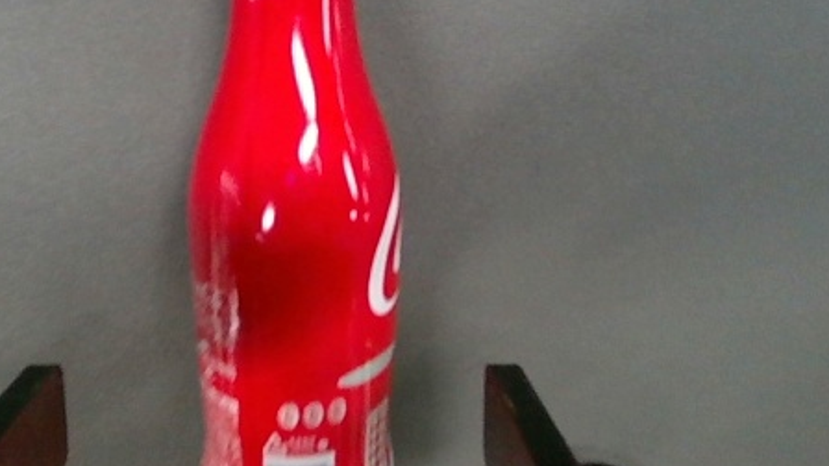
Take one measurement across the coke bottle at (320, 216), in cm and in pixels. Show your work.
Actual span ≈ 4.7 cm
Edge pixels: (189, 216), (400, 216)
Span in the image = 400 - 189 = 211 px
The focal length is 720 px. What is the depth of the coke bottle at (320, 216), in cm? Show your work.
Depth = focal length · actual span / span in the image = 720 · 4.7 / 211 = 16.0 cm
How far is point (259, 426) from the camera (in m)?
0.157
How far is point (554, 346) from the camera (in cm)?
22.0
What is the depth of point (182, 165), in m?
0.197
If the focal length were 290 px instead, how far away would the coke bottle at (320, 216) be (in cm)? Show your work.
Depth = focal length · actual span / span in the image = 290 · 4.7 / 211 = 6.5 cm
